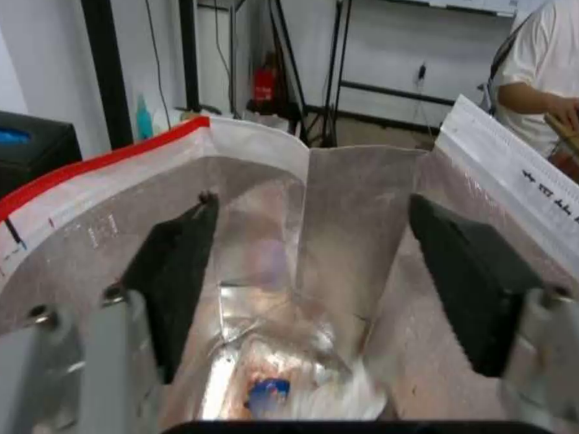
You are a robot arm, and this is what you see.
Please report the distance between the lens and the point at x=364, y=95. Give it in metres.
2.754 m

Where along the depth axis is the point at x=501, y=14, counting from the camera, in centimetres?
228.1 cm

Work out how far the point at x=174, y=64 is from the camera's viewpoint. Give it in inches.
45.4 in

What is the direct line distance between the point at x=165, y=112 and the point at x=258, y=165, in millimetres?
934 mm

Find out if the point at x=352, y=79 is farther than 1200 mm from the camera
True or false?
True

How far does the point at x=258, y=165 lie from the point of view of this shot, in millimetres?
288 mm

